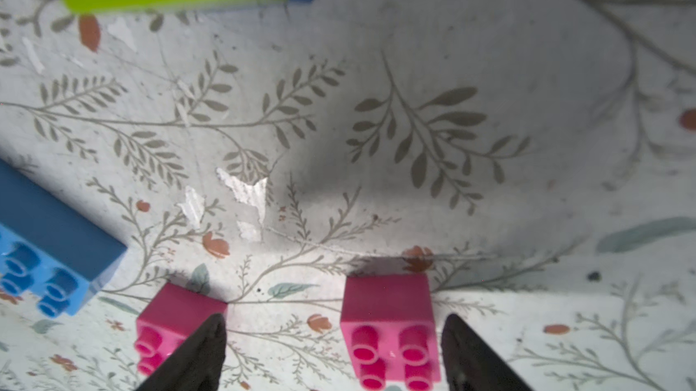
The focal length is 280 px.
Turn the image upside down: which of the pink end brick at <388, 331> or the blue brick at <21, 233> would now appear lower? the blue brick
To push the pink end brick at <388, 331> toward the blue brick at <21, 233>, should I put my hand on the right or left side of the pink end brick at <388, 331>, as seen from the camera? right
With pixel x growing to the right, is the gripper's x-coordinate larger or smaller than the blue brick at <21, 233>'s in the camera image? larger
